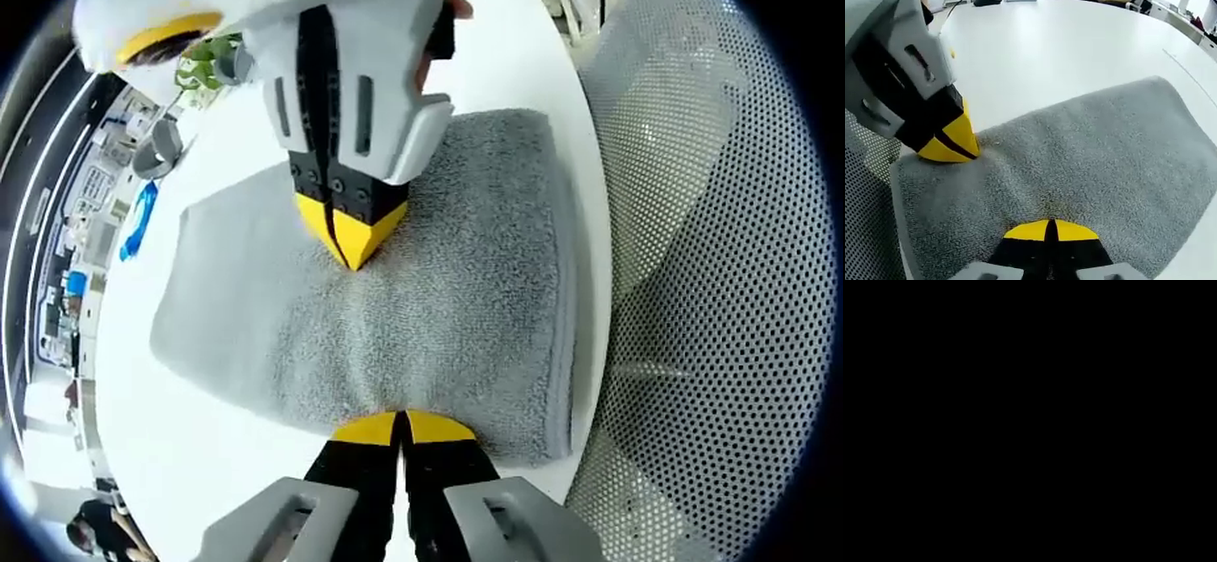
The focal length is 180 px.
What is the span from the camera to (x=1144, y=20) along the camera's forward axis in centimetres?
55.1

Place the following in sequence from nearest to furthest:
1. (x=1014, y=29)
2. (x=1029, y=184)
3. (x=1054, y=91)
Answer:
(x=1029, y=184), (x=1054, y=91), (x=1014, y=29)

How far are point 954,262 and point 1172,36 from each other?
36.84 inches

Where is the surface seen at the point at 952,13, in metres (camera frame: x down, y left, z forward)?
(-0.408, 0.266, 0.431)

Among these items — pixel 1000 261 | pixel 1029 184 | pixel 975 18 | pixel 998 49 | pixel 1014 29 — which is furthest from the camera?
pixel 975 18

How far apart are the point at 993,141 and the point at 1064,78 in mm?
128

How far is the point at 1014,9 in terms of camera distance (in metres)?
0.412

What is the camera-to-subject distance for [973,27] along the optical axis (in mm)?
326

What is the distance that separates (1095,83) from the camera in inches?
8.46

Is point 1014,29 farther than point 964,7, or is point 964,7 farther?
point 964,7

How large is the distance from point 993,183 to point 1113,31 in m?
0.442

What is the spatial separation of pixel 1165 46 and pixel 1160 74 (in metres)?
0.246

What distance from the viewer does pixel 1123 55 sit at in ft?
0.902

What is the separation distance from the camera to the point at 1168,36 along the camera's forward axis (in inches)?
18.53

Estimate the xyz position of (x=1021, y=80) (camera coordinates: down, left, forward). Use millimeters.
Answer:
(-72, 13, 210)

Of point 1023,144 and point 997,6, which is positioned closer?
point 1023,144

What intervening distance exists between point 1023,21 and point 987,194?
379mm

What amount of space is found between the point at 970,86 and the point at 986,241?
0.172 meters

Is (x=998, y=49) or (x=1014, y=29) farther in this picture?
(x=1014, y=29)

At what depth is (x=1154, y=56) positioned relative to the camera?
0.301 meters

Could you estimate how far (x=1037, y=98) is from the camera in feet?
0.632

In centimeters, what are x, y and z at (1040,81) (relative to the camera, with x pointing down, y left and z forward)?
(-7.1, -1.1, 21.0)

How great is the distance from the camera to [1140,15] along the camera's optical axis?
1.976 feet
